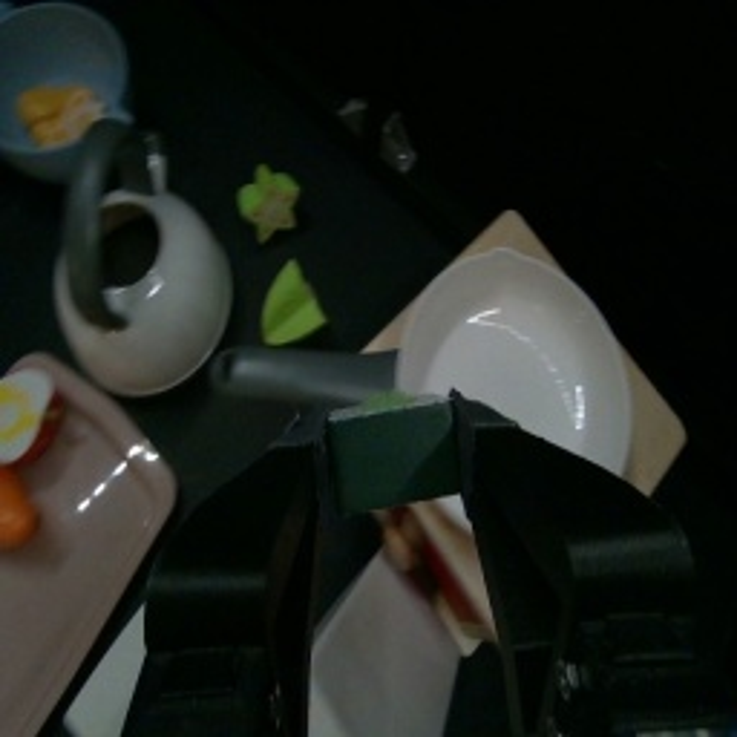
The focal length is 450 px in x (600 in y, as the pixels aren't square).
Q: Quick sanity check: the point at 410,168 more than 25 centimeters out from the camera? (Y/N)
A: Y
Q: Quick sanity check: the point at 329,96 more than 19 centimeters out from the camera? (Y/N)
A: Y
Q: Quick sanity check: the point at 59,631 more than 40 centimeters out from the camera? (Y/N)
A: N
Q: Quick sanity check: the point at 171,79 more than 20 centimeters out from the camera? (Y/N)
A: Y
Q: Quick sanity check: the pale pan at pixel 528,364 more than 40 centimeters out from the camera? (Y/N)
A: N
